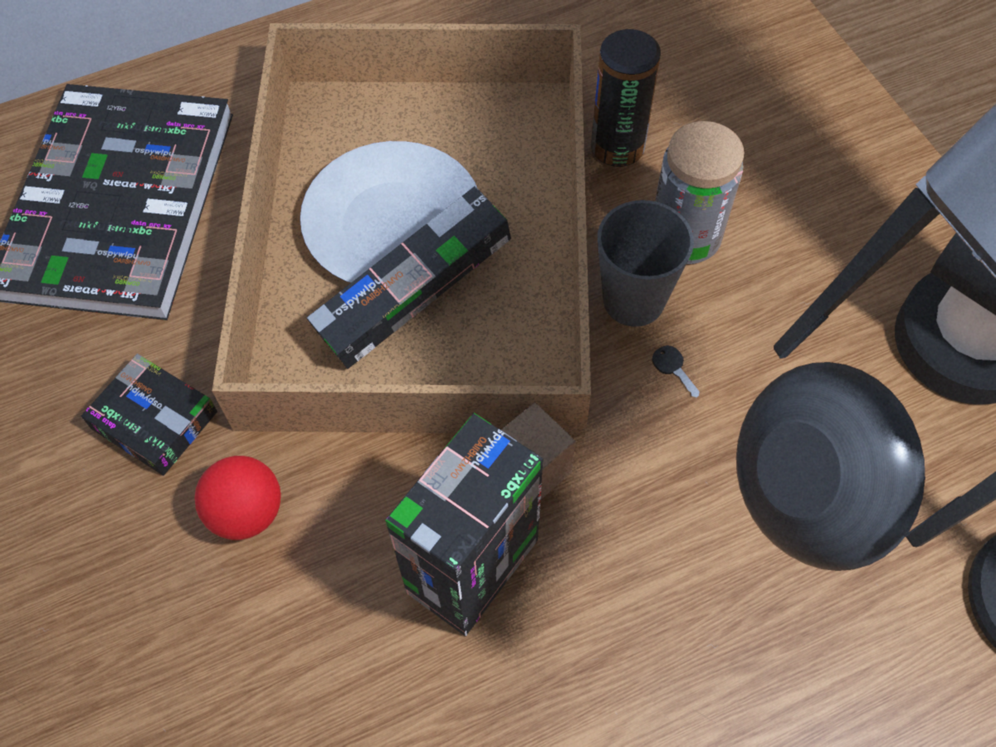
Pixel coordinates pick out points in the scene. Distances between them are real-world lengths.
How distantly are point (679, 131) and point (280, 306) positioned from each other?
15.12 inches

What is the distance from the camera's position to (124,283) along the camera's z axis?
3.170 ft

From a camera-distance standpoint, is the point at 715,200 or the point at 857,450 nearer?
the point at 857,450

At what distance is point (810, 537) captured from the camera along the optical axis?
508mm

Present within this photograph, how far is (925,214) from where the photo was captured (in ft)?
1.53

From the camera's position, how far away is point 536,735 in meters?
0.80

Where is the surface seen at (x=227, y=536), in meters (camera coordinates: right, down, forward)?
(-0.211, 0.127, 0.841)

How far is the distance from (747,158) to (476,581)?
0.53 metres

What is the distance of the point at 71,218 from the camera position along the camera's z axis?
1.00 meters

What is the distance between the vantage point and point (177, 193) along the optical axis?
1.01 m

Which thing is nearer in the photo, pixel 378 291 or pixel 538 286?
pixel 378 291

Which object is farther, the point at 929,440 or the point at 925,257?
the point at 925,257

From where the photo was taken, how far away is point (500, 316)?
0.97 m

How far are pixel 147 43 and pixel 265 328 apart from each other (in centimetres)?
51.9

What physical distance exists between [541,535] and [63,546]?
38.8 cm

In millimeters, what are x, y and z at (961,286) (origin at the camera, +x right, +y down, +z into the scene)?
(363, -68, 844)

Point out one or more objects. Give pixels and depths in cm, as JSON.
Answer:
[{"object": "jar", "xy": [702, 181], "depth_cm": 88.9}]

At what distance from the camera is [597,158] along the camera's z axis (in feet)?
3.46
